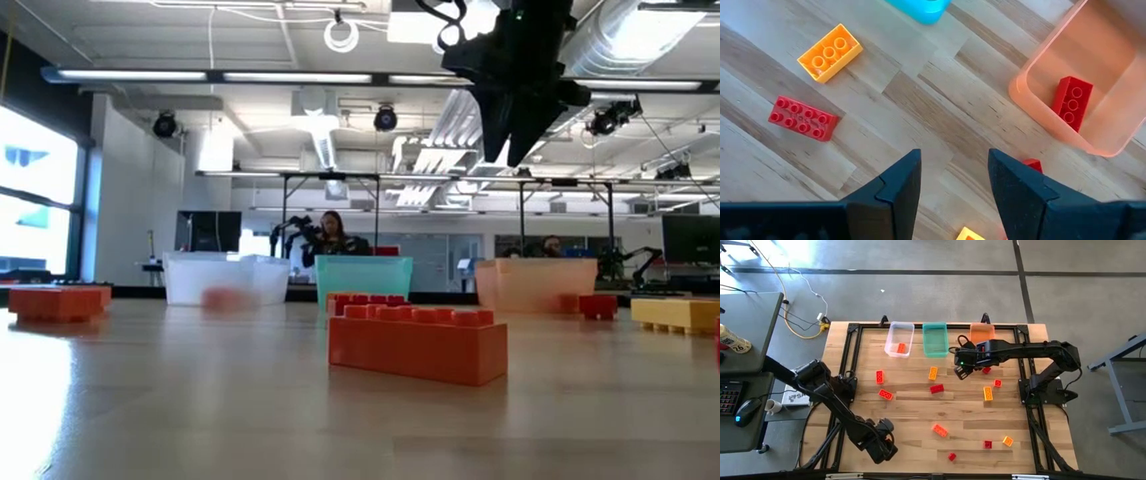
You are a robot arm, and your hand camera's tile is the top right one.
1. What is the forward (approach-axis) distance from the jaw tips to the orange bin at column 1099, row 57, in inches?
8.0 in
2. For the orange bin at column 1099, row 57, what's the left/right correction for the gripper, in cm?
right by 20.7 cm
